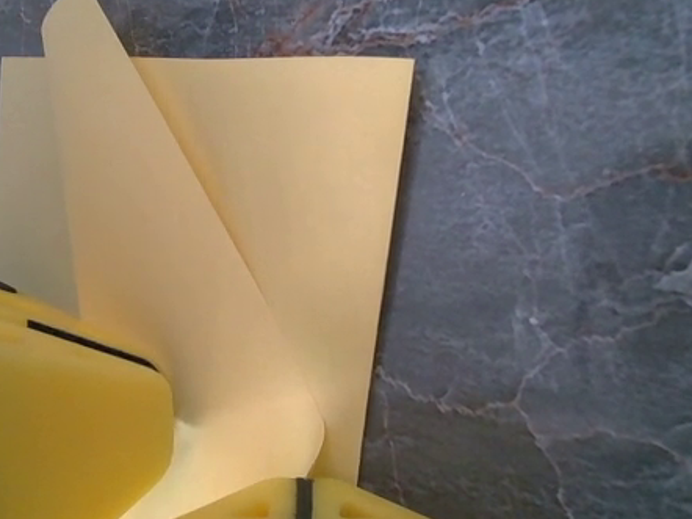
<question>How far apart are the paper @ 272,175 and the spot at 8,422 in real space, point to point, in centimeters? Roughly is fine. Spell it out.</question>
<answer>Five centimetres</answer>
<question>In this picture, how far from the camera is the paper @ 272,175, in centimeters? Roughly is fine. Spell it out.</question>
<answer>Ten centimetres</answer>
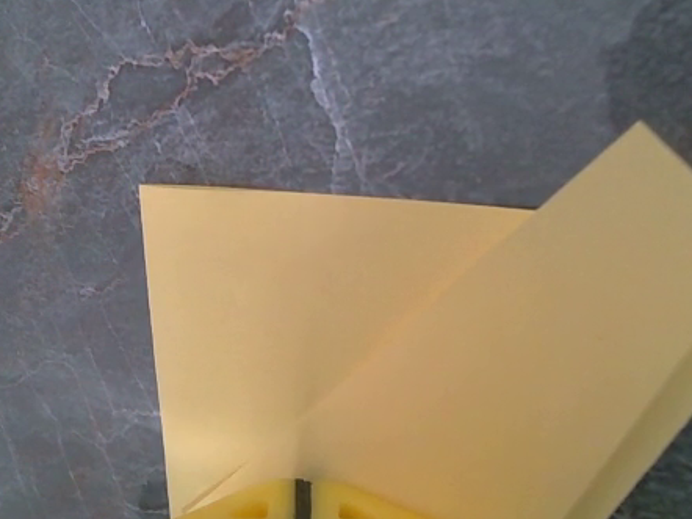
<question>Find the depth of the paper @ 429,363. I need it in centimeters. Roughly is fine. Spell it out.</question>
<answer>Eight centimetres</answer>
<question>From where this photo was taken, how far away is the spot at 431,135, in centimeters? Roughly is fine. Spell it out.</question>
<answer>Seven centimetres</answer>
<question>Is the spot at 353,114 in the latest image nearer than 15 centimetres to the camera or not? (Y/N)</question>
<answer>Y</answer>
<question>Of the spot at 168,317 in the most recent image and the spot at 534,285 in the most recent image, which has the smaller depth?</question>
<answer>The spot at 534,285 in the most recent image</answer>
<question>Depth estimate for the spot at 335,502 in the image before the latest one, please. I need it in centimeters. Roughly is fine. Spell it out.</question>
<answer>Eight centimetres</answer>
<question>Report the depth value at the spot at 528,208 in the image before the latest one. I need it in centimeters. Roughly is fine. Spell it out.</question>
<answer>Eight centimetres</answer>
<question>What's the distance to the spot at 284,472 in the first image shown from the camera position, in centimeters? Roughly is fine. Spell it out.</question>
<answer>Nine centimetres</answer>
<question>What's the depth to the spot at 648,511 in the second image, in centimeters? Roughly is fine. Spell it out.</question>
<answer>Seven centimetres</answer>
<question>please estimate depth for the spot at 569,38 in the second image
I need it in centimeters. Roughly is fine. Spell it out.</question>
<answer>Six centimetres</answer>
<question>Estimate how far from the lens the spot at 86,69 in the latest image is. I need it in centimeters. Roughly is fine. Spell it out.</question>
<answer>Ten centimetres</answer>
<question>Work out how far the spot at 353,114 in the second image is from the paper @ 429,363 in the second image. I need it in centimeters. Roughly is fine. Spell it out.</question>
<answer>Three centimetres</answer>
